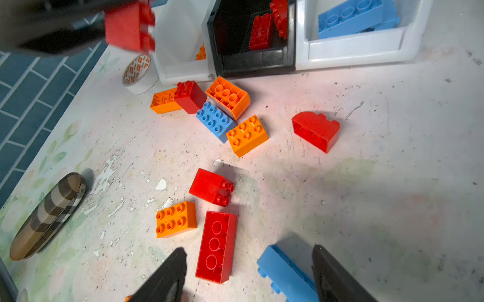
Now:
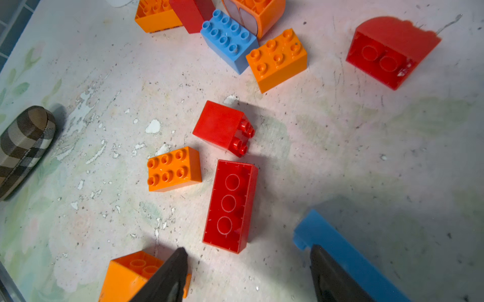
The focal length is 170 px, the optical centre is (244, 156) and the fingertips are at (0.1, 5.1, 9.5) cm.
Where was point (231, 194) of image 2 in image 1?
[216, 237]
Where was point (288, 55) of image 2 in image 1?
[253, 134]
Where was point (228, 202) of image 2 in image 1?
[213, 243]
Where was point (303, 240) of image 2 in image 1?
[264, 271]
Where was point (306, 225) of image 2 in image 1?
[266, 259]
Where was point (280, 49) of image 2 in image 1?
[248, 129]
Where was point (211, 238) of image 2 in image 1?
[201, 273]
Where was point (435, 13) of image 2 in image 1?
[348, 100]
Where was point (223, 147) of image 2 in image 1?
[209, 201]
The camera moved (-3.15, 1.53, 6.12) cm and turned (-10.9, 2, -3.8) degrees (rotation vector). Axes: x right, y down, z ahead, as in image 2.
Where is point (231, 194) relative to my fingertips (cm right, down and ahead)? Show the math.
In image 1: (216, 237)
Lens distortion: small
Without the rotation = (216, 237) rotated by (10.9, -2, 3.8) degrees = (208, 199)
Shift in x = 208 - 231 = -23 px
Pixels from centre = 208 - 244 = -36 px
Depth = (focal length · move right - pixels from centre · move ahead) / shift = (170 · (-3.15) - (-36) · 6.12) / (-23) = (-535.5 - (-220.32)) / (-23) = -315.18 / (-23) = 13.7 cm
Right of the camera ≈ -1.0 cm
Down from the camera ≈ 2.9 cm
Offset = (right, down, depth) - fingertips = (-1.0, 2.9, 13.7) - (0.1, 5.1, 9.5) = (-1.1, -2.2, 4.2) cm
Between the fingers? no
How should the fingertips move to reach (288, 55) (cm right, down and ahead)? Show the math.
In image 1: (253, 134)
Lens distortion: small, but non-square pixels can throw off triangulation
Estimated depth ≈ 15.2 cm
Right of the camera ≈ 4.0 cm
Down from the camera ≈ -8.4 cm
Offset = (right, down, depth) - fingertips = (4.0, -8.4, 15.2) - (0.1, 5.1, 9.5) = (3.9, -13.5, 5.7) cm
Between the fingers? no
